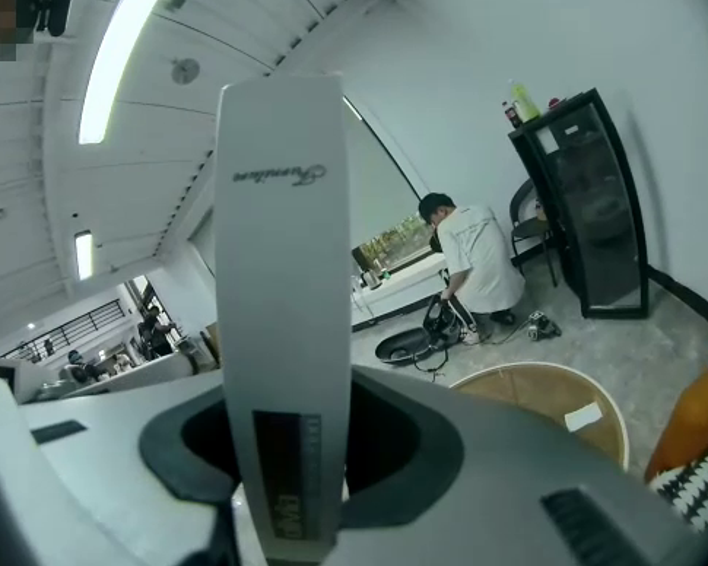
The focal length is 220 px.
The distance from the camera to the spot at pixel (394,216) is 2174 millimeters.
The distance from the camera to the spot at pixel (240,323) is 59 millimeters.
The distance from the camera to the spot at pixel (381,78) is 1491 millimeters.
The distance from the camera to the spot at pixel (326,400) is 66 millimeters.
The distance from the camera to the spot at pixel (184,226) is 2843 millimeters.
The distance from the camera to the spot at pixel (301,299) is 60 millimeters.
